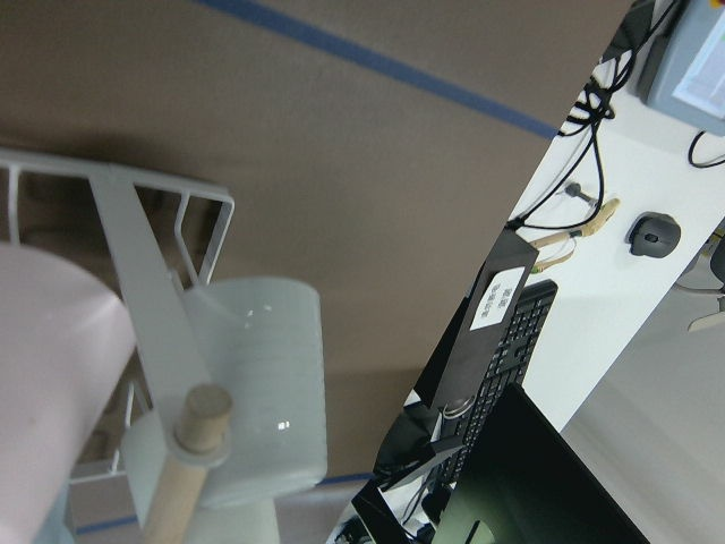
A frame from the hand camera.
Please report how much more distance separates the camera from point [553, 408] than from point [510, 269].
19.0 in
